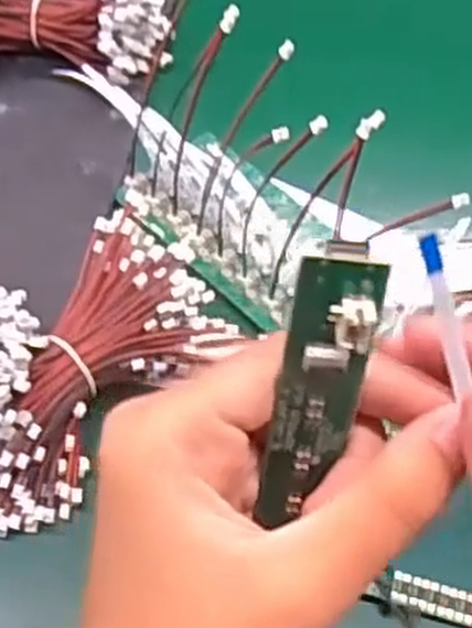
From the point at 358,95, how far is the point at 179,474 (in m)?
0.675

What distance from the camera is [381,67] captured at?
79.8 cm

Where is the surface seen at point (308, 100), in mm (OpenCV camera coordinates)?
(63, -186, 799)

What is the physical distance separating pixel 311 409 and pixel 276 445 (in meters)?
0.013

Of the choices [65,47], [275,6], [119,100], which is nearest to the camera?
[119,100]

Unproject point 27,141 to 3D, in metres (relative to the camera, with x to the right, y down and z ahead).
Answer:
(-0.141, -0.114, 0.596)

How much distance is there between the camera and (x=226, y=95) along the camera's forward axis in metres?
0.773

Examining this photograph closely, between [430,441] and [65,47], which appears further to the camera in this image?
[65,47]

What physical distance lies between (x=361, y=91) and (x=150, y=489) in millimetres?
679

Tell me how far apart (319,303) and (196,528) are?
0.052m

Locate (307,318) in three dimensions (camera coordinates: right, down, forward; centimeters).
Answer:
(1.4, 0.1, 17.3)

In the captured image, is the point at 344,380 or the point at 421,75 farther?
the point at 421,75

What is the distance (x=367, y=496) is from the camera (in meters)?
0.172

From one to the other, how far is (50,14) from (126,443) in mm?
514

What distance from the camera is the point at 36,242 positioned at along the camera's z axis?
1.754 ft

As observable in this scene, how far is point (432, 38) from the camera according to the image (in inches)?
31.12

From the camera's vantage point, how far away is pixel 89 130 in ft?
1.971

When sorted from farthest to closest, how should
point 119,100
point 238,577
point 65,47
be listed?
point 65,47 > point 119,100 > point 238,577

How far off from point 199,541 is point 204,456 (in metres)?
0.018

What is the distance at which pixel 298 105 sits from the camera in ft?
2.619

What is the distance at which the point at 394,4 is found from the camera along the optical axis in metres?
0.783

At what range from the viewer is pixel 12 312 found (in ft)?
1.465

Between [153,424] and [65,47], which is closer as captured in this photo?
[153,424]
